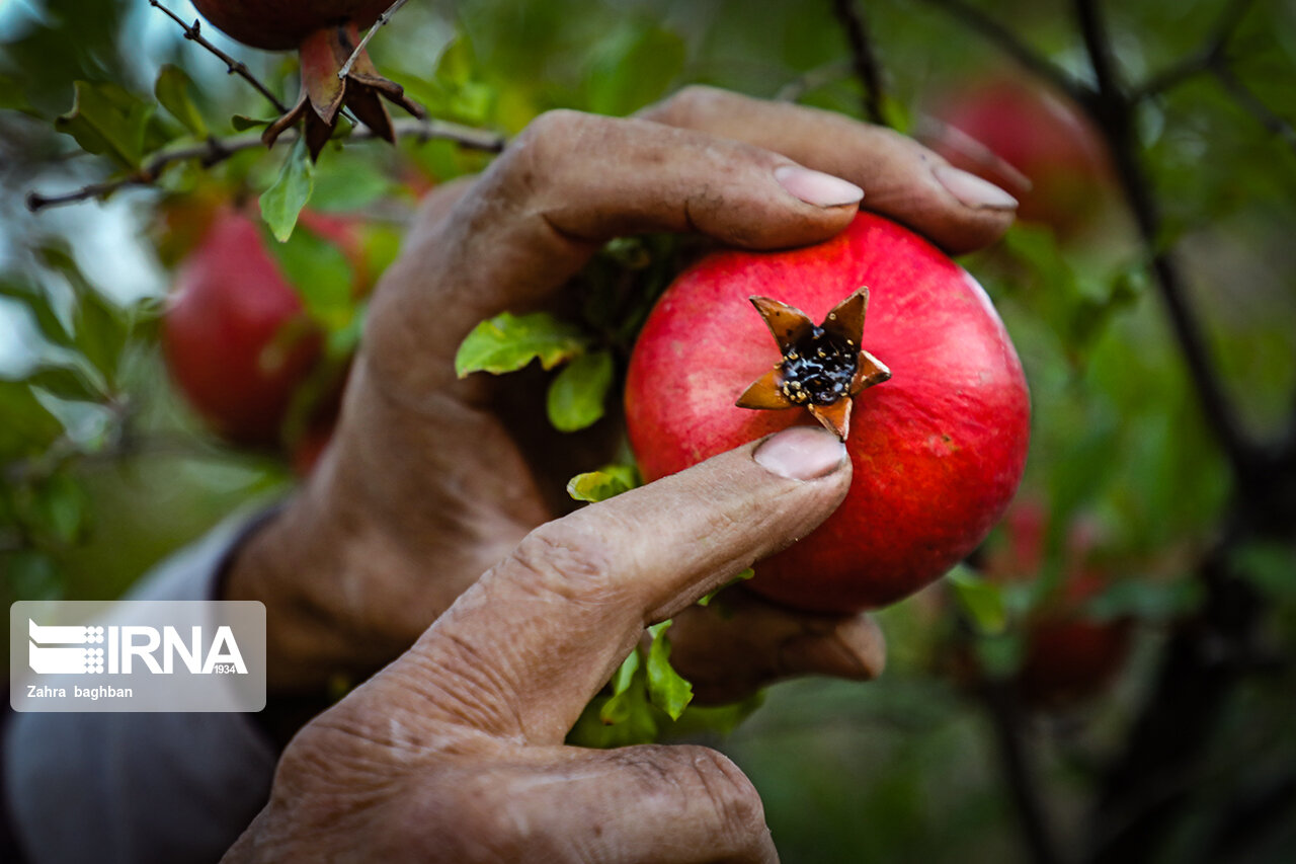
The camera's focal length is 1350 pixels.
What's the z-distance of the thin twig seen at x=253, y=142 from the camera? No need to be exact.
31 centimetres
